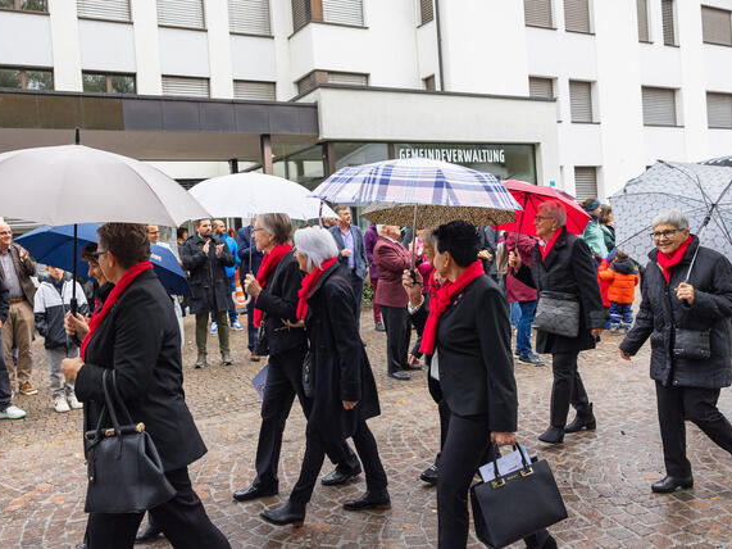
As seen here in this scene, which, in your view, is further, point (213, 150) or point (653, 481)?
point (213, 150)

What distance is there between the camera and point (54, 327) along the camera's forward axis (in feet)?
25.4

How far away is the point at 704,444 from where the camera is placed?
18.0 feet

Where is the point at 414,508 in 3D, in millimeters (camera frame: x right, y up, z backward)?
(325, -1564, -4531)

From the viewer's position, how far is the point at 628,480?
4.85 meters

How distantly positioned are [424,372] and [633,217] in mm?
4398

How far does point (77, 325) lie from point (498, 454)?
92.8 inches

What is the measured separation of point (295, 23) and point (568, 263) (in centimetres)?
1916

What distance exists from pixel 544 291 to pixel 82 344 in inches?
153

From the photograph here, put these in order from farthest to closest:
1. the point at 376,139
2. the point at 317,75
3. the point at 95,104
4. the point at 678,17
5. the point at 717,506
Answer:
the point at 678,17 → the point at 317,75 → the point at 376,139 → the point at 95,104 → the point at 717,506

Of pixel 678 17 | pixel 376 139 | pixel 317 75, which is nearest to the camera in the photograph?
pixel 376 139

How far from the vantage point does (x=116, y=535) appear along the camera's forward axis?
299cm

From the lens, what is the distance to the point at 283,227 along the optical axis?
4.87 meters

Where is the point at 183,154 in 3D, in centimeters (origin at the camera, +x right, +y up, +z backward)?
(-499, 328, -1851)

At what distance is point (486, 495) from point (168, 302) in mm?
1757

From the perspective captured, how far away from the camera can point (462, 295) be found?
3.54 meters

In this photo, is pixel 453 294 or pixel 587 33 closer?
pixel 453 294

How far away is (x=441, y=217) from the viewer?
5.53 m

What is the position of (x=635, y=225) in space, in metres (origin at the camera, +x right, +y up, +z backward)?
(1.89, 0.35, -4.78)

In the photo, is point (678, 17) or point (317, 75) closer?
point (317, 75)

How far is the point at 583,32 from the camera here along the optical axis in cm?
2429

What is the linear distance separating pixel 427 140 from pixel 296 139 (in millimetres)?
3638

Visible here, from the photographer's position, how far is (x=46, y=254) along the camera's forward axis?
4.91 m
